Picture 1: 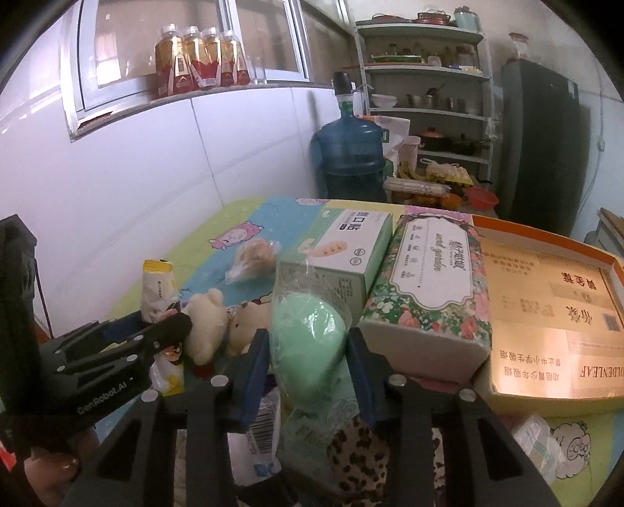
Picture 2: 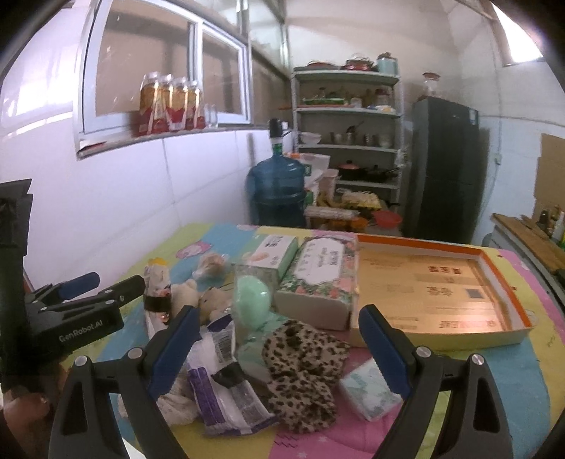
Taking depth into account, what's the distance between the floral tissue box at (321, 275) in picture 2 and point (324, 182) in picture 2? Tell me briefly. Roughly 127.7 cm in a straight line.
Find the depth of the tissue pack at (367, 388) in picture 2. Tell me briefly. 15.0 cm, roughly.
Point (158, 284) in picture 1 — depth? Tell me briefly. 14.5 cm, roughly.
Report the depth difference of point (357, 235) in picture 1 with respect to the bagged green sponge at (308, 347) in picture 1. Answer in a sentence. My estimate is 7.1 cm.
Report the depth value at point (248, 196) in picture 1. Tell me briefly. 57.8 cm.
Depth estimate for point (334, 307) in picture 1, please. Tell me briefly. About 11.8 cm.
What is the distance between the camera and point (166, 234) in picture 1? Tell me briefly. Looks like 38.1 cm.
